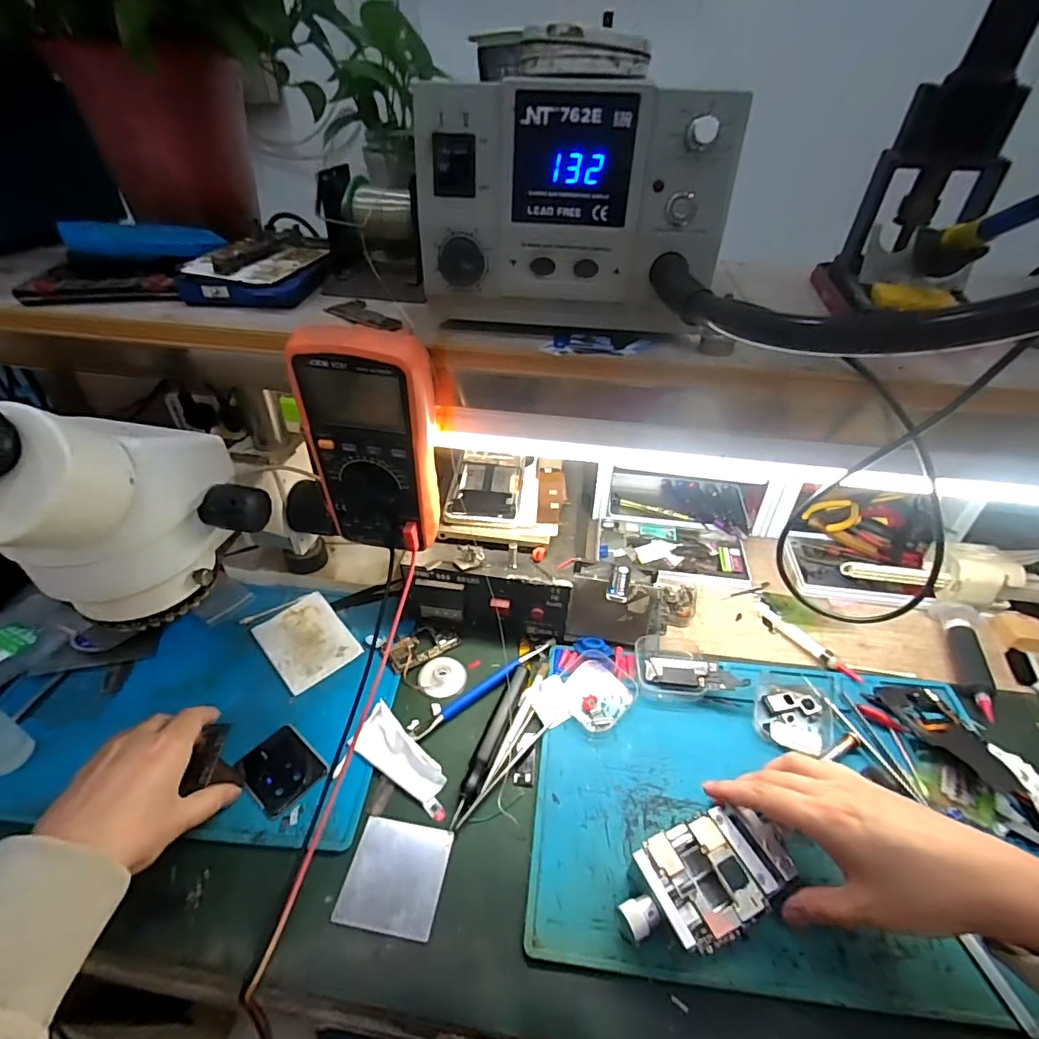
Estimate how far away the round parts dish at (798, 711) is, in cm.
46.9
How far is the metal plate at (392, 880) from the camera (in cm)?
37.2
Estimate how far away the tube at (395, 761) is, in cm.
43.1
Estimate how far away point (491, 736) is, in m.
0.435
